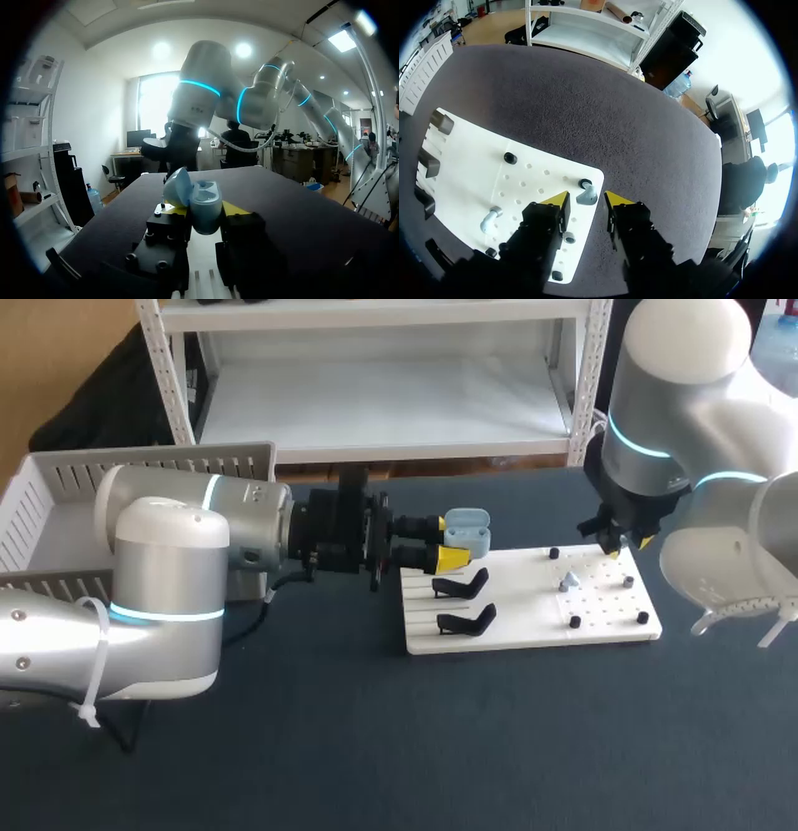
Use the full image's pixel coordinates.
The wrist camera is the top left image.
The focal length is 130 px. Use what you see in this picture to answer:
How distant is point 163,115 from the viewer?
2.630 m

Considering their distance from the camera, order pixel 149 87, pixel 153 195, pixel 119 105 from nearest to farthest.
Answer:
pixel 153 195 < pixel 119 105 < pixel 149 87

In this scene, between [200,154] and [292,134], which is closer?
[292,134]

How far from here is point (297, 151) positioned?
1.404m

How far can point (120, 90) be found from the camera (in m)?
2.193

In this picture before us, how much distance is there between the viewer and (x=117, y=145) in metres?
2.218

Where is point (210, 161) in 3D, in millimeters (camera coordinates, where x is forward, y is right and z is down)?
(2508, 96, 164)

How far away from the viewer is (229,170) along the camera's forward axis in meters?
0.683

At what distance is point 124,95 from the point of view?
2.351 meters

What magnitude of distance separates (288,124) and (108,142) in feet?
12.489

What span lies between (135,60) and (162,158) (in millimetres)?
2644

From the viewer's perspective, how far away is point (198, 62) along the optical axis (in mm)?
205

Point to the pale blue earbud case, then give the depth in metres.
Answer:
[200, 204], 0.093 metres

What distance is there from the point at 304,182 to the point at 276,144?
0.839m

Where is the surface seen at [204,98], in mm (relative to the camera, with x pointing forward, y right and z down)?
(227, -1, -99)

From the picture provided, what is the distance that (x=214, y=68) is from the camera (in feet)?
0.697

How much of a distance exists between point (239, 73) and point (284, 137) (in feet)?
6.473

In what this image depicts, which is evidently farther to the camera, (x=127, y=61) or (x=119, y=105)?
(x=119, y=105)
